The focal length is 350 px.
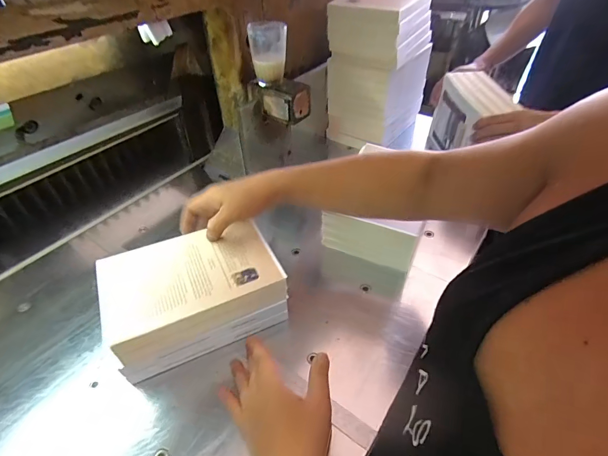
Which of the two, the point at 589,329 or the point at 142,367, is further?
the point at 142,367

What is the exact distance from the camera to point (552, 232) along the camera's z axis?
21.0 centimetres

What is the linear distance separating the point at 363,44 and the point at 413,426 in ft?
2.203

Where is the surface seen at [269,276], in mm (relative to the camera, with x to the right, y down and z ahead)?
(-44, 63, 452)

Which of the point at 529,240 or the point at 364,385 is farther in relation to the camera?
the point at 364,385

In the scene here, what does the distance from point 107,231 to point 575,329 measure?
0.860m

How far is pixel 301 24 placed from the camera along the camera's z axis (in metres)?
0.750

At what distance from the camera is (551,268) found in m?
0.197

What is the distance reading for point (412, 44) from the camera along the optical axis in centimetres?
72.1

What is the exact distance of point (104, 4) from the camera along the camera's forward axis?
416 mm

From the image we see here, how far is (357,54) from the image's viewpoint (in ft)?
2.346

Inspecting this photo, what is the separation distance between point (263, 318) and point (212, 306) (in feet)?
0.273

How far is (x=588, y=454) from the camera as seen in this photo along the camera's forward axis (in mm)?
141

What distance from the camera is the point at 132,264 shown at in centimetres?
45.8

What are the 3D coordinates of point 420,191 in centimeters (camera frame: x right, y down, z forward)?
(13.7, -4.3, 41.2)

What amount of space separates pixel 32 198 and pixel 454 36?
1.831 m

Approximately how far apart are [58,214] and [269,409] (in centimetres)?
62.3

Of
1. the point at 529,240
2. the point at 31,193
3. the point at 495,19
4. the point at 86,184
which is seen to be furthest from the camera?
the point at 495,19

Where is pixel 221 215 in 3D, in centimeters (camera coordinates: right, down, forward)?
(-11.2, -1.7, 47.4)

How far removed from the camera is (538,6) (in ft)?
2.580

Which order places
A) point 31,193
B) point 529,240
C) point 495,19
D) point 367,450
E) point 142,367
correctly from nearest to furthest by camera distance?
point 529,240, point 367,450, point 142,367, point 31,193, point 495,19

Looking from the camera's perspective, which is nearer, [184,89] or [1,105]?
[1,105]

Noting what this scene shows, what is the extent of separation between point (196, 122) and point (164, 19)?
28.2 centimetres
